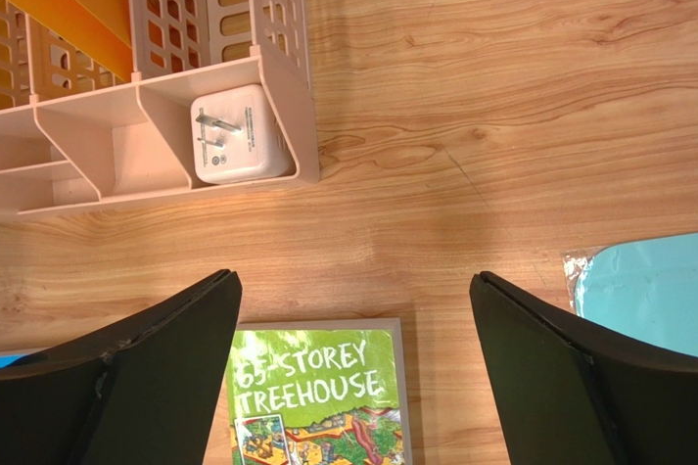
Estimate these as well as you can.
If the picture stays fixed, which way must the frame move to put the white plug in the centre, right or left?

left

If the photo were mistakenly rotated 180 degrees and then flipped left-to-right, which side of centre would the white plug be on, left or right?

left

